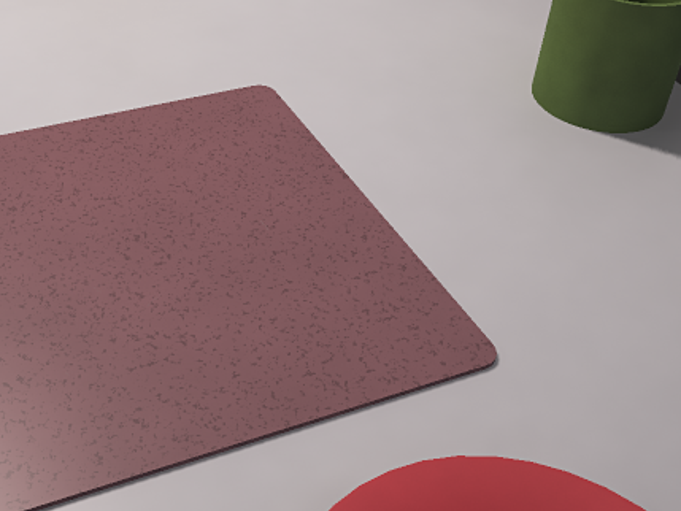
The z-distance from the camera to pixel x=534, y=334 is 542 millimetres.
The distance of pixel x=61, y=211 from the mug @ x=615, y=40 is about 353 millimetres.
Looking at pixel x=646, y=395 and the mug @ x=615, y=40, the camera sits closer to pixel x=646, y=395.
